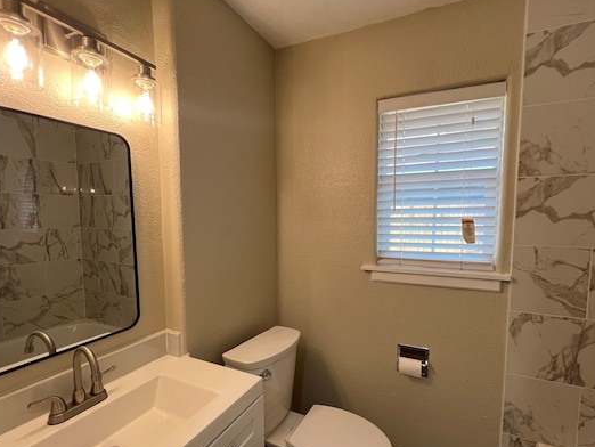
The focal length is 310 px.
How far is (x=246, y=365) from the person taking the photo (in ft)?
4.40

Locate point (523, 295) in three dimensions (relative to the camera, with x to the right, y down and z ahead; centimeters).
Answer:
(100, 32, 131)

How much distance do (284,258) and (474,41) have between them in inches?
56.4

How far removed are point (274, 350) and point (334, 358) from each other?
1.60 ft

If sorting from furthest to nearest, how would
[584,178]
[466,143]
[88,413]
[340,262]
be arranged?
[340,262] > [466,143] > [584,178] > [88,413]

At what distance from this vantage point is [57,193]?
41.1 inches

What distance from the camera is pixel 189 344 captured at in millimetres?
1338

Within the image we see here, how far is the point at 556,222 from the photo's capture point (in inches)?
49.3

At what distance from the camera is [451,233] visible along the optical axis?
1.49 meters

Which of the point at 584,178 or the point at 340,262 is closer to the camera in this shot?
the point at 584,178

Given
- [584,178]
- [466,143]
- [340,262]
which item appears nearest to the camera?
[584,178]

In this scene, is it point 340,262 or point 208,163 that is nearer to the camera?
point 208,163

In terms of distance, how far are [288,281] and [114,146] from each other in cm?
113

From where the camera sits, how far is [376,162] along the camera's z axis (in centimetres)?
162

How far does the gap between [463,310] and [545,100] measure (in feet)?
3.16

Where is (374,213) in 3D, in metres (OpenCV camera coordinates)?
(0.41, -0.05, 1.63)

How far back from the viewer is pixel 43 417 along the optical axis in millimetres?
932

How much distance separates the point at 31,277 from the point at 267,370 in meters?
0.94

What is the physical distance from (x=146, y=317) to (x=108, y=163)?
0.61 metres

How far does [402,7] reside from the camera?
149cm

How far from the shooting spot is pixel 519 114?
1.32 m

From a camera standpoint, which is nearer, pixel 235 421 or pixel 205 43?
pixel 235 421

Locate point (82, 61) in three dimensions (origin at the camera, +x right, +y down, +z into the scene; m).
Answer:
(-0.66, -0.50, 1.04)
